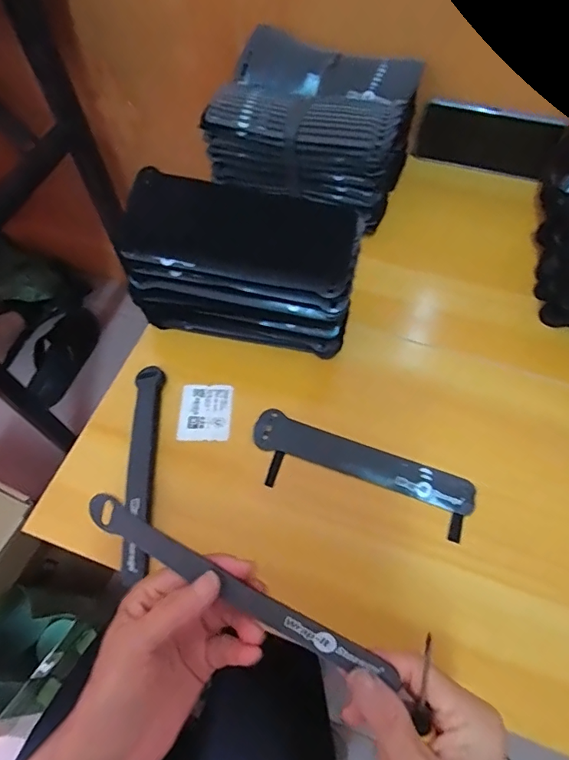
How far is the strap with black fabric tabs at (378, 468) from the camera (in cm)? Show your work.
Endpoints: (252, 435), (470, 514)
True span ≈ 20.5 cm
Span in the image = √((470 - 252)² + (514 - 435)²) = 232 px
Focal length ≈ 470 px
Depth = focal length × true span / span in the image = 470 × 20.5 / 232 = 41.5 cm
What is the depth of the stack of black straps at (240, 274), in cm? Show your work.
Endpoints: (118, 239), (351, 288)
True span ≈ 22.4 cm
Span in the image = √((351 - 118)² + (288 - 239)²) = 238 px
Depth = focal length × true span / span in the image = 470 × 22.4 / 238 = 44.2 cm
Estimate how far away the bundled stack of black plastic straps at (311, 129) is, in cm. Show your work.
Endpoints: (212, 97), (405, 163)
True span ≈ 23.8 cm
Span in the image = √((405 - 212)² + (163 - 97)²) = 204 px
Depth = focal length × true span / span in the image = 470 × 23.8 / 204 = 54.8 cm
